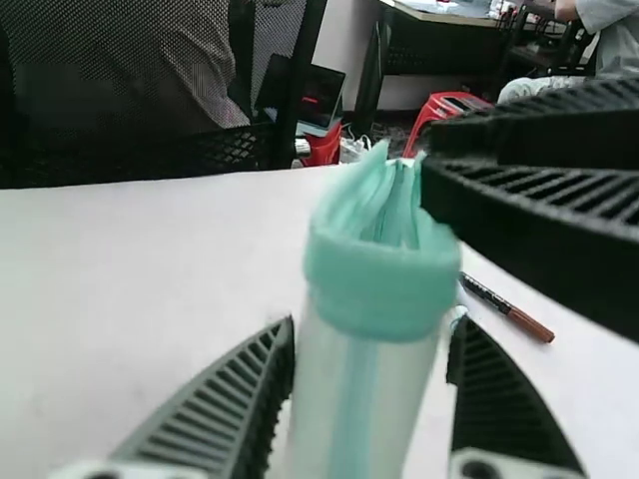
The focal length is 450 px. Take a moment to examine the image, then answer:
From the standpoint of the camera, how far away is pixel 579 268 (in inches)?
2.91

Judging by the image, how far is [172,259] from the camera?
376 mm

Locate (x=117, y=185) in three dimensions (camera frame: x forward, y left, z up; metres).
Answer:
(0.457, 0.203, 0.060)

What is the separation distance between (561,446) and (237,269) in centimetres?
31.1

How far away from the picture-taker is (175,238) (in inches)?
15.68

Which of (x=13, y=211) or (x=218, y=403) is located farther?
(x=13, y=211)

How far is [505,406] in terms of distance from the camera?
0.091 metres

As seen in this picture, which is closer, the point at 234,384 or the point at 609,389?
the point at 234,384

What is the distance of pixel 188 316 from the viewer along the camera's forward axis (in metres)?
0.328

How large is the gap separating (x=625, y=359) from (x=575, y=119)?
1.255 feet

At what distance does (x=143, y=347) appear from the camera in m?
0.305

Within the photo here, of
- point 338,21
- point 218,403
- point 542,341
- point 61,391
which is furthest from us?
point 338,21

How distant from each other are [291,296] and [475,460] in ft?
0.926

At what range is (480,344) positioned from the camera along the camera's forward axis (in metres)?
0.109

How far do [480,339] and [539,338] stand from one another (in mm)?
327

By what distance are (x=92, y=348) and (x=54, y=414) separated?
0.049 m

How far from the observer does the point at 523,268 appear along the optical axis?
8.4 centimetres

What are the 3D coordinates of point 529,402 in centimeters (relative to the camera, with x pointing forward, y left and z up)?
(9.1, -4.2, -3.2)

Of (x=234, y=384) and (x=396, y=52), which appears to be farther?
(x=396, y=52)

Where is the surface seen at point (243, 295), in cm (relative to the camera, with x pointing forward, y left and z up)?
(34.8, 5.8, -4.0)

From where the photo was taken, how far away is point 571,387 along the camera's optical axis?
35.9 centimetres

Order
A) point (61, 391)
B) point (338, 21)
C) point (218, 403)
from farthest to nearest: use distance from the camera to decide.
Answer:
point (338, 21), point (61, 391), point (218, 403)

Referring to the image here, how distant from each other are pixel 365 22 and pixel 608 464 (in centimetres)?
234.4
